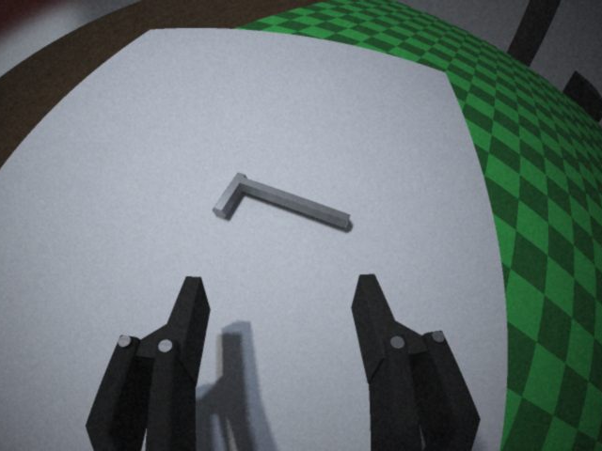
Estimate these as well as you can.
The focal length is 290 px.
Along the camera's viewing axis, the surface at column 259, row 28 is 34.3 cm out.
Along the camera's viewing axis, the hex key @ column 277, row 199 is 17.2 cm out.
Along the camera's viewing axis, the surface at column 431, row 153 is 22.3 cm out.
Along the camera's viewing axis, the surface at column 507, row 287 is 16.3 cm out.
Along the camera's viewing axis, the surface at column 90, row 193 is 16.8 cm out.
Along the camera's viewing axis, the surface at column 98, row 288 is 13.4 cm out.
